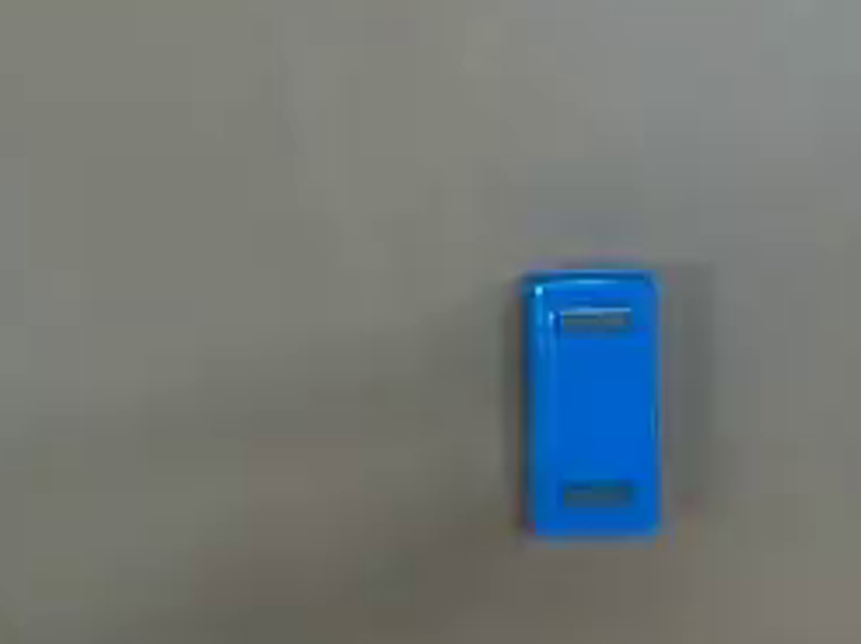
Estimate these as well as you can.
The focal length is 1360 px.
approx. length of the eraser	11.0 cm
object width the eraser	5.5 cm
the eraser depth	54.9 cm
